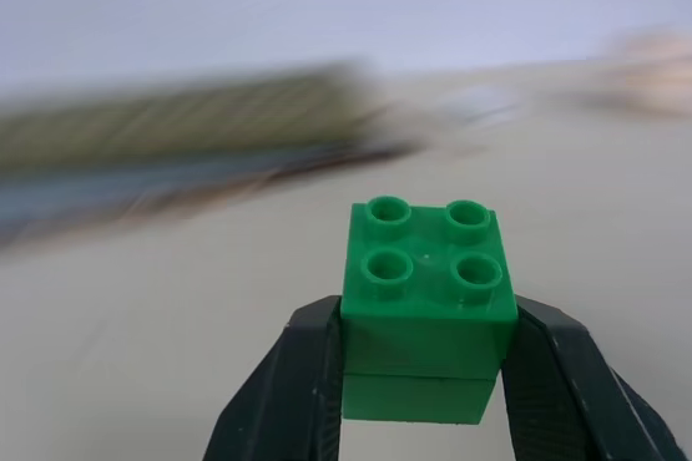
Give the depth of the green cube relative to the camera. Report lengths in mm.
The depth of the green cube is 87 mm.

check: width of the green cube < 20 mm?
no

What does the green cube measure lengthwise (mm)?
The estimate for the length of the green cube is 45 mm.

